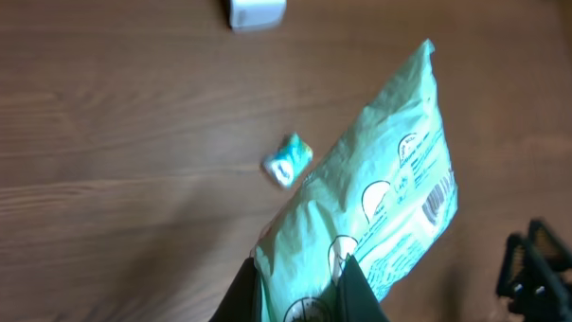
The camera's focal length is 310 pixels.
Need depth of the spot at pixel [145, 57] from the camera. Give it in centimeters. Round it. Say it as you would aloud.
Forty-six centimetres
Which is farther away in this picture, the spot at pixel [157, 152] or the spot at pixel [311, 206]?
The spot at pixel [157, 152]
Which of these two is further from the camera: the spot at pixel [464, 75], the spot at pixel [571, 308]?
The spot at pixel [464, 75]
